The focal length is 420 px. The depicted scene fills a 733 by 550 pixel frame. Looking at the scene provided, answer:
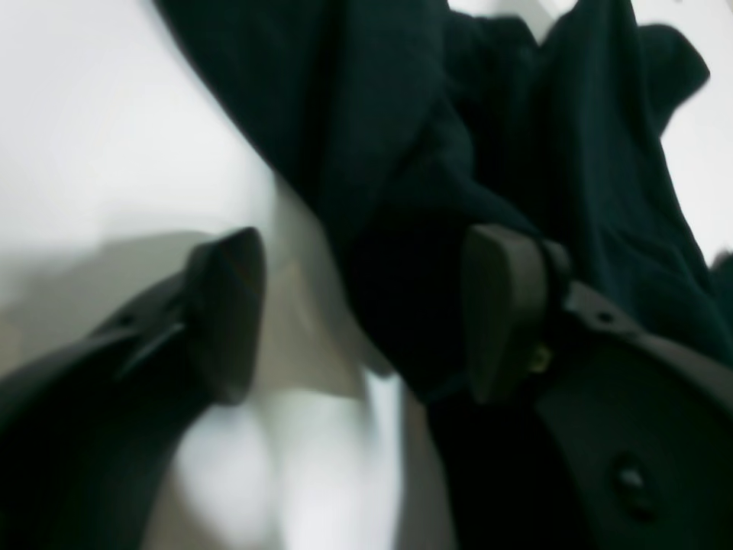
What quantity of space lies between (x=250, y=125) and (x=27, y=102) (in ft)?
0.187

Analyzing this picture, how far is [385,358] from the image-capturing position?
13.5 cm

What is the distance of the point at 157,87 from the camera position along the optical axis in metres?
0.124

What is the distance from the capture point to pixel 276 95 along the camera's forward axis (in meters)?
0.139

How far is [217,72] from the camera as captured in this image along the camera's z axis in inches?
5.24

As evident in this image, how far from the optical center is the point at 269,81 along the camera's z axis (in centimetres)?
13.8

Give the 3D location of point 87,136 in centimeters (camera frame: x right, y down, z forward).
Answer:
(-7.4, -3.7, 11.2)

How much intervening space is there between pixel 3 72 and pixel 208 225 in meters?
0.061

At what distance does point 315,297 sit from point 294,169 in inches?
1.71

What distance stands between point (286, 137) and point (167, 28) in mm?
48

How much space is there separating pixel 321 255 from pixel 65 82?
0.083 m

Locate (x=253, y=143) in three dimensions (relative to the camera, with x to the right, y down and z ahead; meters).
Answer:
(-0.037, -0.043, 0.136)

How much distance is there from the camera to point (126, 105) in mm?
119

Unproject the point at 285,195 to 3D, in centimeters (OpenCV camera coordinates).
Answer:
(-2.7, -2.6, 13.8)

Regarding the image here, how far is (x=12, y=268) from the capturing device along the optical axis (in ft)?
0.317

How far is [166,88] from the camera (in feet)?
0.413

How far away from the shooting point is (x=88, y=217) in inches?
4.23

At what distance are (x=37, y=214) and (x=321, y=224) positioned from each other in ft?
0.246
